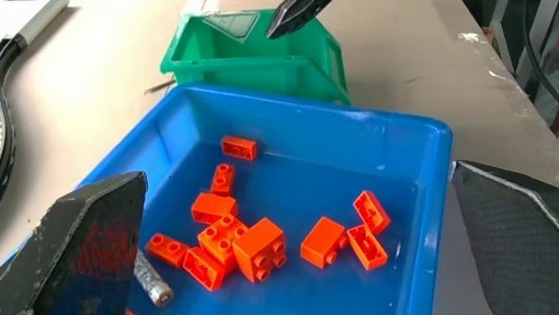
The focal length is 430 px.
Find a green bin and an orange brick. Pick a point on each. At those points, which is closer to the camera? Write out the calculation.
Green bin: pixel (220, 48), depth ~ 44.5 cm
Orange brick: pixel (259, 248), depth ~ 26.4 cm
Depths: 26.4 < 44.5
Closer to the camera: orange brick
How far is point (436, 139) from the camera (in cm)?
28.7
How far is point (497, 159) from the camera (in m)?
0.345
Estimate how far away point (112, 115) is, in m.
0.436
